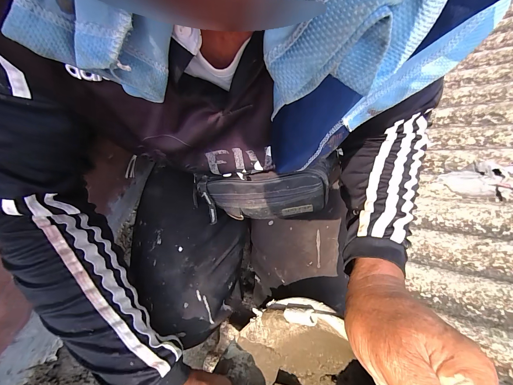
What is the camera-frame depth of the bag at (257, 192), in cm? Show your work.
Edges: (194, 203), (336, 179)
Physical size across the view ≈ 20.6 cm
Size in pixels = √((336 - 194)² + (203 - 179)²) = 144 px
Focal length ≈ 260 px
Depth = focal length · physical size / size in pixels = 260 · 20.6 / 144 = 37.2 cm
